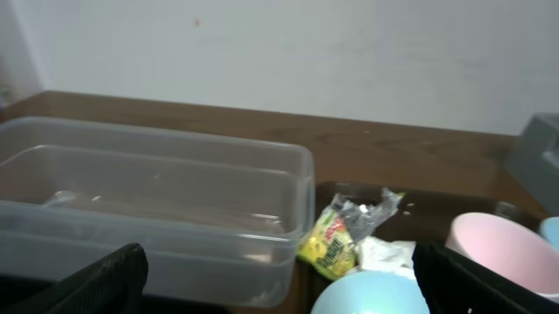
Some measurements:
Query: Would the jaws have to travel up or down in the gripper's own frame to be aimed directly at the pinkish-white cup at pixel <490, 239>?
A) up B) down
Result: B)
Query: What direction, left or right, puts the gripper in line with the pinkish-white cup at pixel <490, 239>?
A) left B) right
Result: B)
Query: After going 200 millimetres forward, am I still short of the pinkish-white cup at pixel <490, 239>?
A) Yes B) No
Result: B)
